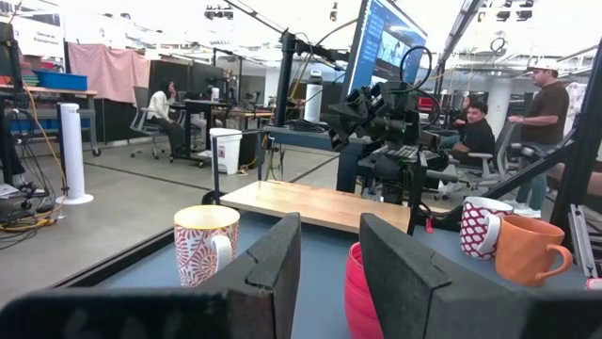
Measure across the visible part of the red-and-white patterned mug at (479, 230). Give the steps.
Actual size ≈ 11.8 cm
Endpoints: (471, 255), (490, 199)
Apparent size = sqrt((490 - 471)^2 + (255 - 199)^2) = 59 px
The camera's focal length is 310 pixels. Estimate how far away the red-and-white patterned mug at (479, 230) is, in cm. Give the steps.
Depth = focal length * actual size / apparent size = 310 * 11.8 / 59 = 62.0 cm
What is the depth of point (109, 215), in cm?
271.9
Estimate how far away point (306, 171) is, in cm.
414.7
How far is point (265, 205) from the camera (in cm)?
64.0
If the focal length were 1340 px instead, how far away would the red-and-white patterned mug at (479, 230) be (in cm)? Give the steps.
Depth = focal length * actual size / apparent size = 1340 * 11.8 / 59 = 268.0 cm
